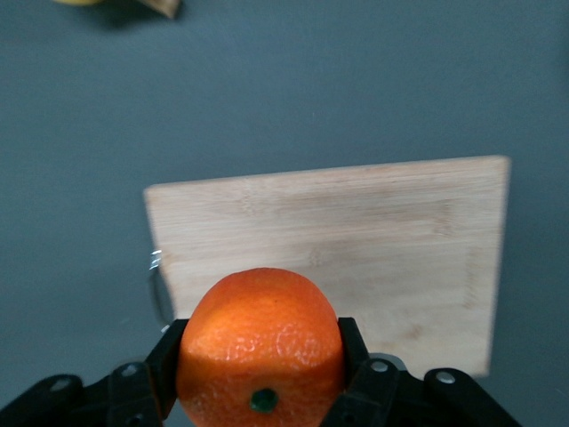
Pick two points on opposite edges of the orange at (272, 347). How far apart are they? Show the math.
Physical size ≈ 6.0 cm
Edges: (180, 347), (341, 347)
Size in pixels = 341 − 180 = 161 px
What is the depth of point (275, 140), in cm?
31.5
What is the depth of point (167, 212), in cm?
32.2
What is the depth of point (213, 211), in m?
0.322
